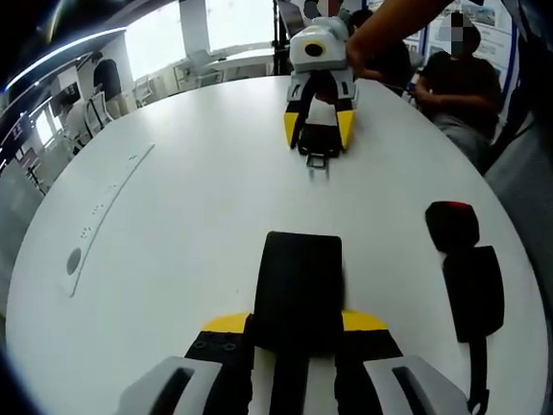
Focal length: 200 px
Measured from the camera, the spot at pixel (139, 116) is 519 millimeters away.
Measured from the camera, the spot at pixel (199, 209) is 192 millimeters away.
Measured from the camera, the spot at pixel (401, 166) is 213 millimeters away.
Measured from the camera, the spot at pixel (181, 86) is 3432 millimeters away.
Measured from the camera, the spot at pixel (139, 255) is 162 millimeters away.
Measured from the camera, the spot at pixel (209, 244) is 164 millimeters away.
